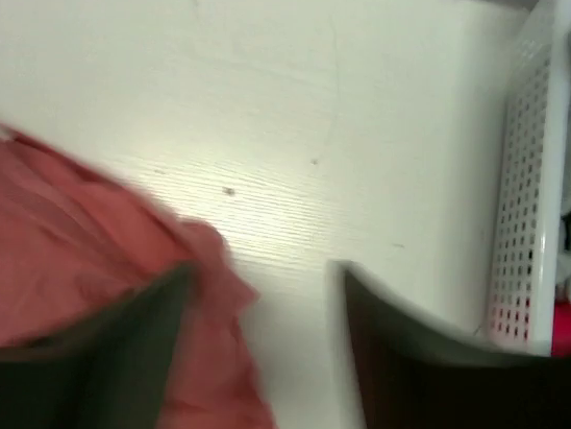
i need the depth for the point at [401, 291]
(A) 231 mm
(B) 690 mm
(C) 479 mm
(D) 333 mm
(D) 333 mm
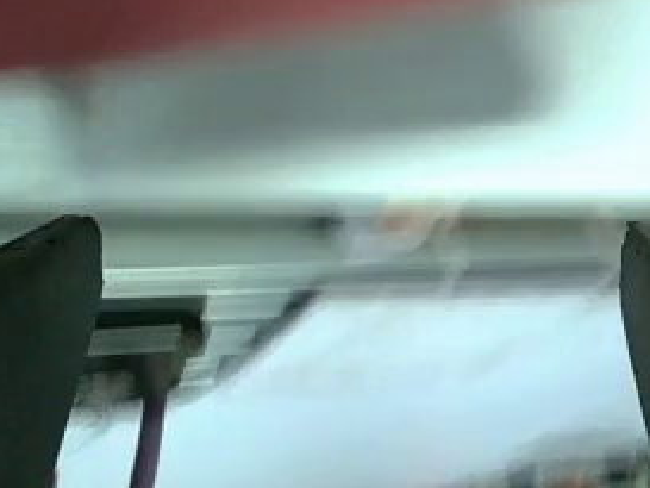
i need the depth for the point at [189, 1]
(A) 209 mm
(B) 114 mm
(B) 114 mm
